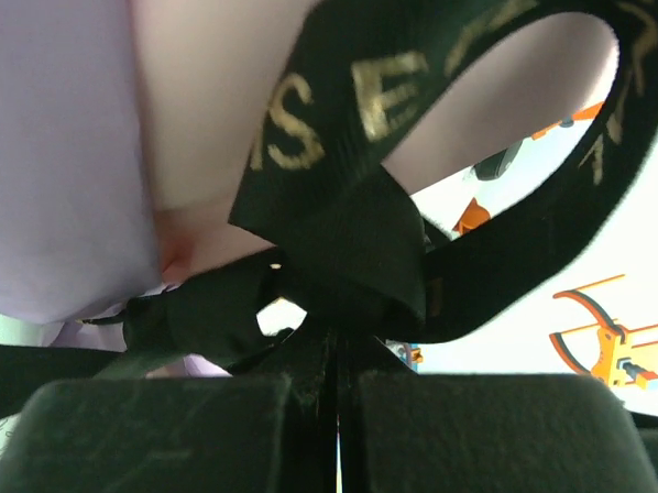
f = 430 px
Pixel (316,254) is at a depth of 9.3 cm.
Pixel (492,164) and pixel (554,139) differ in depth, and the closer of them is pixel (492,164).
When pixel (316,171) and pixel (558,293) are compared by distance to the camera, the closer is pixel (316,171).
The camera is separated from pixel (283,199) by 8.5 cm.
